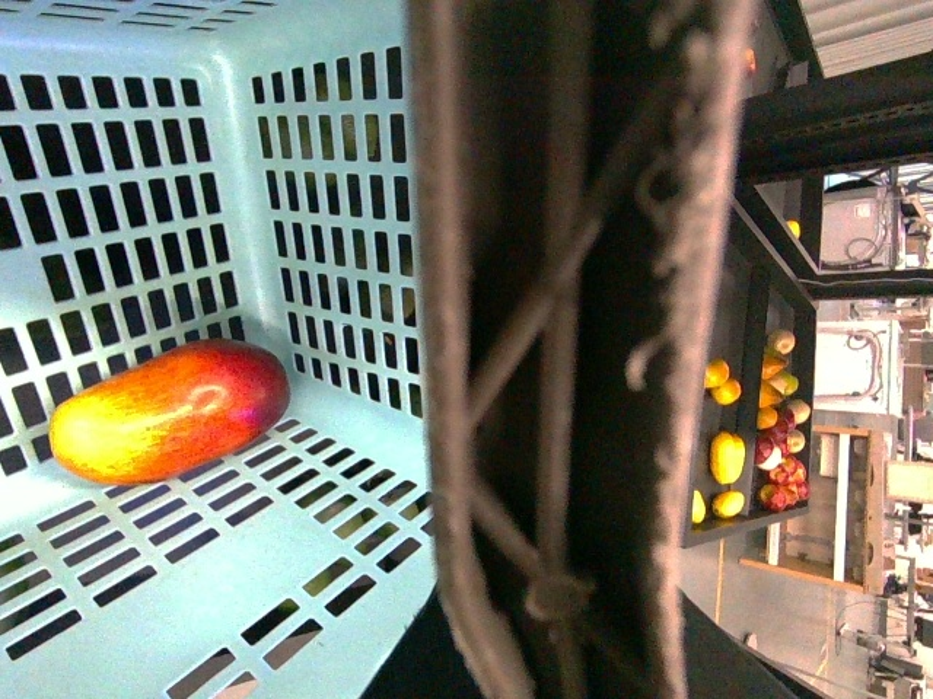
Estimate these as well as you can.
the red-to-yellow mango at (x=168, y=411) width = 5.7 cm
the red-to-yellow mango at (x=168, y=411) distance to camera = 27.2 cm
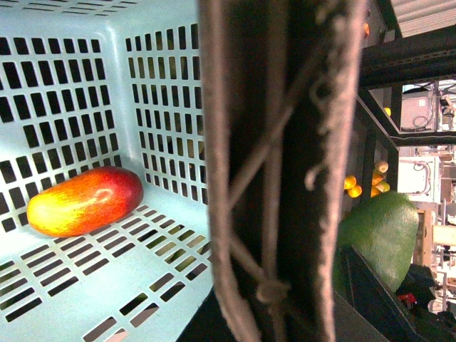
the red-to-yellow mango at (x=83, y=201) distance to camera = 27.3 cm
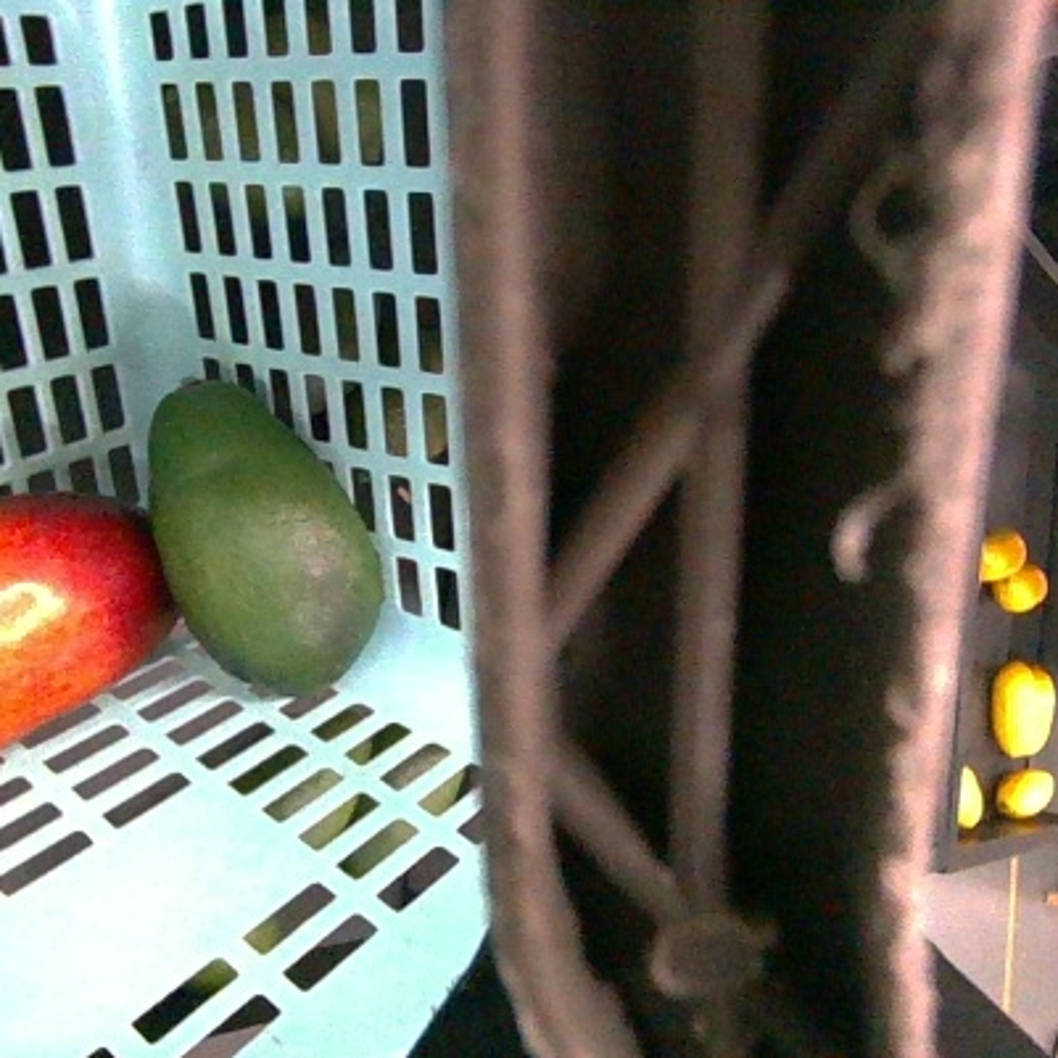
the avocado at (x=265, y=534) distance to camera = 27.8 cm
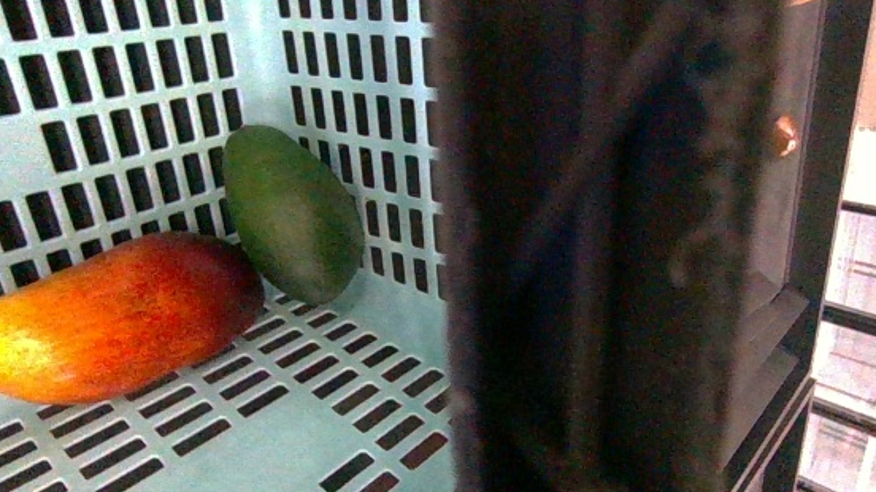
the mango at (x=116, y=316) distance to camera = 25.5 cm
